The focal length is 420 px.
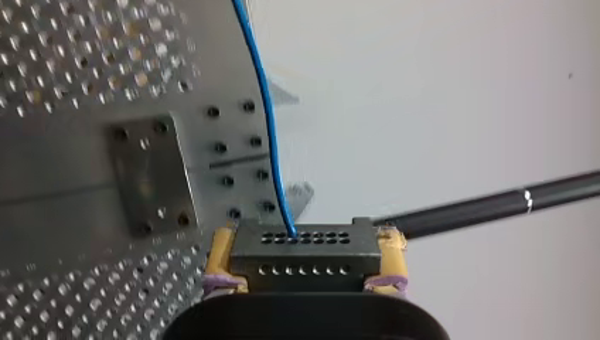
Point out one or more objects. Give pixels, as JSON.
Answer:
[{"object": "blue cable", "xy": [270, 119]}]

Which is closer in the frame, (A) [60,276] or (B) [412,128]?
(A) [60,276]

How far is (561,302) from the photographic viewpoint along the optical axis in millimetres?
479

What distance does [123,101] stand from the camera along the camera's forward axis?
1.100 feet

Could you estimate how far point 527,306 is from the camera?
0.471 metres

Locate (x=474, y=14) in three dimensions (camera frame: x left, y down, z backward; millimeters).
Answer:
(-162, -157, -402)

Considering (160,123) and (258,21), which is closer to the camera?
(160,123)

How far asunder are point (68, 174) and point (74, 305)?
4.34 inches

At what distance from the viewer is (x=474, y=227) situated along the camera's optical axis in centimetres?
44.2

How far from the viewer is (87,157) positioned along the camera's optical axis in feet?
1.107

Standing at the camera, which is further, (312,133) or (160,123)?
(312,133)

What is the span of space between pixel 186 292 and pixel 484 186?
1.018ft

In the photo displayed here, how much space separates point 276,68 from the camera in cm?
37.5

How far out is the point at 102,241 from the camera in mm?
351

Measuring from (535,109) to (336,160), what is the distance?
0.211m

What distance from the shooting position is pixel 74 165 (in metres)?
0.337

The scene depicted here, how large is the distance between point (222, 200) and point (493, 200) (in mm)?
275

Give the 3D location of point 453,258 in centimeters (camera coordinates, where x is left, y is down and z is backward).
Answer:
(-15.8, 7.9, -44.3)
